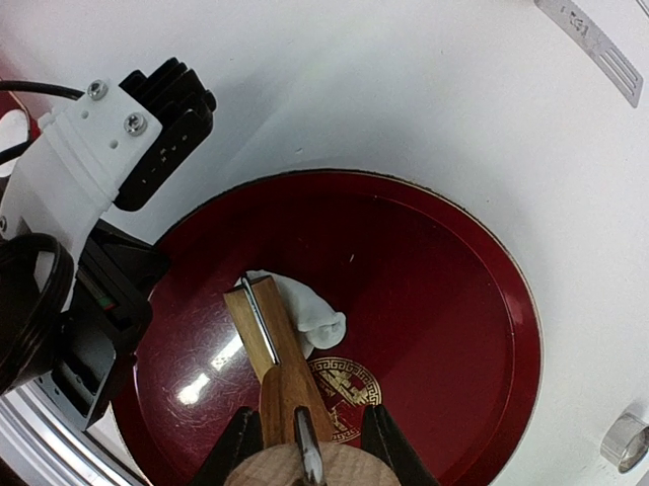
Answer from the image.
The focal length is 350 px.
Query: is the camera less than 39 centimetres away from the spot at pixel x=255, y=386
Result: yes
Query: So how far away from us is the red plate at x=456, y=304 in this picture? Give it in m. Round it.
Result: I'd say 0.22 metres.
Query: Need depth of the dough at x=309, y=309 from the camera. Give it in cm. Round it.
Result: Roughly 19 centimetres.
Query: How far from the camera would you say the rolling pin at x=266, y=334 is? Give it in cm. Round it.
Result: 17 centimetres.
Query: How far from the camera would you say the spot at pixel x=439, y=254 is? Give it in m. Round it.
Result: 0.21 metres or so.
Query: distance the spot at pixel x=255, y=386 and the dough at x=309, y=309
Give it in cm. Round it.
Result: ~7 centimetres
